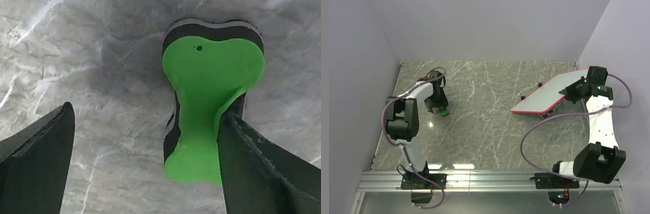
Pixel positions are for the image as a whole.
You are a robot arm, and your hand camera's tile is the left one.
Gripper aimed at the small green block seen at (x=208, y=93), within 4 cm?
Yes
